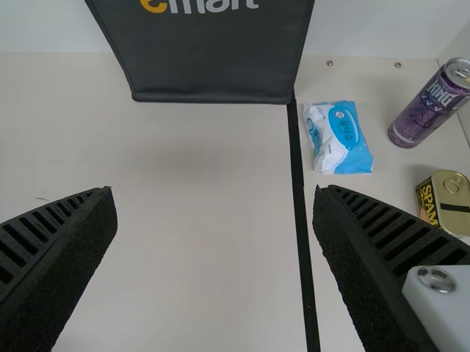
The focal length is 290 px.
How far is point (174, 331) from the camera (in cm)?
37.9
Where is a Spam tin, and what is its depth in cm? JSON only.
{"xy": [446, 202], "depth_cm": 41.4}
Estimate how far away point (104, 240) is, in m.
0.10
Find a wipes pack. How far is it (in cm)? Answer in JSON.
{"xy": [339, 138], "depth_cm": 44.2}
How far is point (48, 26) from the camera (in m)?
0.53
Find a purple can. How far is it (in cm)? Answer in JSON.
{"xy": [433, 103], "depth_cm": 40.5}
